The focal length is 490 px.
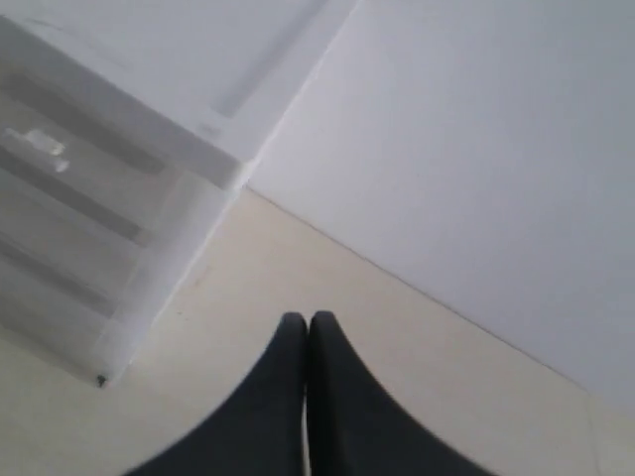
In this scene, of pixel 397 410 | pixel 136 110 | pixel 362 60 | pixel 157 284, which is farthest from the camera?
pixel 362 60

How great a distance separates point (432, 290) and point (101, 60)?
44.7 centimetres

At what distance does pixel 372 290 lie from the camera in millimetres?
536

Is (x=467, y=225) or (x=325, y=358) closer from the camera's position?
(x=325, y=358)

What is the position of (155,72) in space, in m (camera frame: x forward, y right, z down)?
(0.210, -0.069, -0.062)

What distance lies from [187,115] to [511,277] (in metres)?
0.421

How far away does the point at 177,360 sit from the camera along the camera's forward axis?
1.275ft

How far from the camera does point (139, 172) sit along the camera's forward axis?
0.238 meters

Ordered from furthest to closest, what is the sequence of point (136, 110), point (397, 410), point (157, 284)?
point (157, 284) → point (136, 110) → point (397, 410)

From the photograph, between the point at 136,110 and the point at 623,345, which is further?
the point at 623,345

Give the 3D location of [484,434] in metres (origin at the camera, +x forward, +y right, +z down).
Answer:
(0.484, 0.165, 0.214)

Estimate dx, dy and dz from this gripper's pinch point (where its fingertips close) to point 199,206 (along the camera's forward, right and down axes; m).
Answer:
(0.116, -0.055, -0.037)

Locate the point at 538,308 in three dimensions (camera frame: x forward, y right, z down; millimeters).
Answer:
(537, 242, 100)

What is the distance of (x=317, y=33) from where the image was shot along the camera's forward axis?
1.003ft

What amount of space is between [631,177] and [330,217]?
10.91 inches

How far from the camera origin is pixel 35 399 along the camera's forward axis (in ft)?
1.072

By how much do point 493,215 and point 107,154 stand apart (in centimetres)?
36.2

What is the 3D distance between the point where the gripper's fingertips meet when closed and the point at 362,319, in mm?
393

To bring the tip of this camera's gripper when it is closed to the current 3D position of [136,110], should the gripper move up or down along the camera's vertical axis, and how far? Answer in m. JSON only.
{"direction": "up", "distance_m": 0.074}

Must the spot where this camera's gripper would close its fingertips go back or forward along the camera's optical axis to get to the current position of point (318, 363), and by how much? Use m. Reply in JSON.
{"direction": "back", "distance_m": 0.029}

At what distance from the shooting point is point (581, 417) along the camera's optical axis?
56.2 centimetres

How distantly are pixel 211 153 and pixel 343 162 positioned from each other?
0.292m

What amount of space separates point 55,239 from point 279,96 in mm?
155

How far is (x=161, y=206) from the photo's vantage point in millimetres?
247

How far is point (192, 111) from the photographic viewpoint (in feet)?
0.677

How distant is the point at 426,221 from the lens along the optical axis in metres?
0.501

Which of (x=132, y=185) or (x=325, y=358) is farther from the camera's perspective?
(x=132, y=185)
